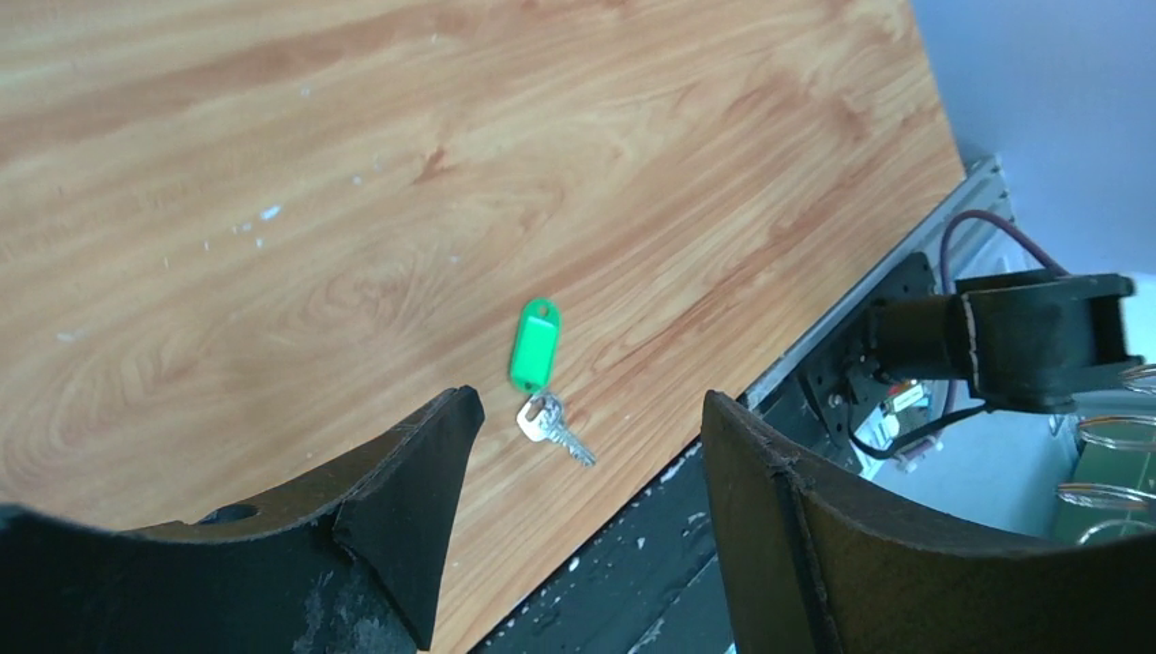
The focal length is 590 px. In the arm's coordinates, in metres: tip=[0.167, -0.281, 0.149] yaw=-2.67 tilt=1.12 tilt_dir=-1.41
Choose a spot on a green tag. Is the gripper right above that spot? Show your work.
Green tag: pixel (536, 344)
Going straight down, the gripper lands at: (419, 406)
Error right in the picture ≈ 0.056 m
Error up in the picture ≈ 0.032 m
Picture right, in the arm's axes = (cos(yaw), sin(yaw)) = (cos(-2.67), sin(-2.67)) = (-0.891, -0.454)
Picture up, in the arm's axes = (-sin(yaw), cos(yaw)) = (0.454, -0.891)
Move = error right × picture right + error up × picture up = 0.056 × (-0.891, -0.454) + 0.032 × (0.454, -0.891) = (-0.035, -0.054) m
Target = tip + move = (0.167, -0.281) + (-0.035, -0.054) = (0.132, -0.335) m
Length of the move = √((-0.035)² + (-0.054)²) = 0.064 m
Lined up (within 0.02 m)? 0.064 ≥ 0.02, so no
